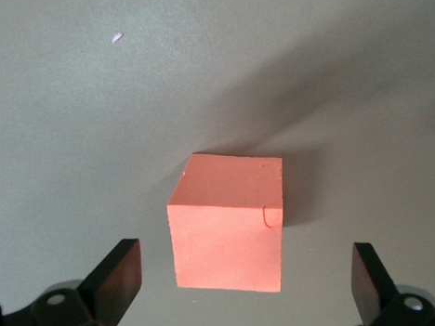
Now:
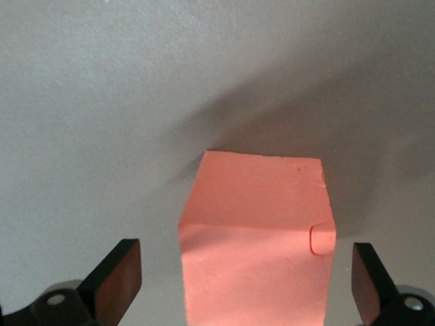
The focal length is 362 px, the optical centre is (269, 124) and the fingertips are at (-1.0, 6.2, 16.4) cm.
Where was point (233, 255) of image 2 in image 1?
[209, 229]
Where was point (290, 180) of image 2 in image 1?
[255, 174]
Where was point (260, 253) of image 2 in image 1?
[229, 226]
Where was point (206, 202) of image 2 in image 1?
[190, 189]
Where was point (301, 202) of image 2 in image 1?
[260, 189]
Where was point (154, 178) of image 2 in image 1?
[152, 177]
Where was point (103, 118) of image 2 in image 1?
[111, 129]
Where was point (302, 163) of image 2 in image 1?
[266, 162]
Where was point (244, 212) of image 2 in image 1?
[217, 196]
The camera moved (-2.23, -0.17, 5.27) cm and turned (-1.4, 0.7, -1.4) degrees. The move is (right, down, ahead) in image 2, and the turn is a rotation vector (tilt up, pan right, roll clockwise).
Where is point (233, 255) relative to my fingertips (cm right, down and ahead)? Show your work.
In image 1: (209, 229)
Lens distortion: small
Without the rotation = (209, 229) rotated by (1.4, -0.7, 1.4) degrees = (202, 218)
Disparity in y = 218 - 255 = -37 px
Pixels from centre = 218 - 124 = 94 px
Depth = (focal length · move down - pixels from centre · move ahead) / disparity = (362 · (-0.17) - 94 · 5.27) / (-37) = (-61.54 - 495.38) / (-37) = -556.92 / (-37) = 15.1 cm
Right of the camera = (x - centre x) · depth / focal length = (233 - 269) · 15.1 / 362 = -1.5 cm
Down from the camera = (y - centre y) · depth / focal length = (255 - 124) · 15.1 / 362 = 5.5 cm
Offset = (right, down, depth) - fingertips = (-1.5, 5.5, 15.1) - (-1.0, 6.2, 16.4) = (-0.5, -0.7, -1.3) cm
Is that point where the fingertips would close? yes
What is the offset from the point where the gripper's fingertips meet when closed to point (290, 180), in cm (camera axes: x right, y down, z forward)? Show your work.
In image 1: (255, 174)
Lens distortion: small
Without the rotation = (255, 174) rotated by (1.4, -0.7, 1.4) degrees = (250, 165)
Disparity in x = 250 - 290 = -40 px
Pixels from centre = 250 - 269 = -19 px
Depth = (focal length · move right - pixels from centre · move ahead) / disparity = (362 · (-2.23) - (-19) · 5.27) / (-40) = (-807.26 - (-100.13)) / (-40) = -707.13 / (-40) = 17.7 cm
Right of the camera = (x - centre x) · depth / focal length = (290 - 269) · 17.7 / 362 = 1.0 cm
Down from the camera = (y - centre y) · depth / focal length = (180 - 124) · 17.7 / 362 = 2.7 cm
Offset = (right, down, depth) - fingertips = (1.0, 2.7, 17.7) - (-1.0, 6.2, 16.4) = (2.0, -3.5, 1.3) cm
Is that point where the fingertips would close? no
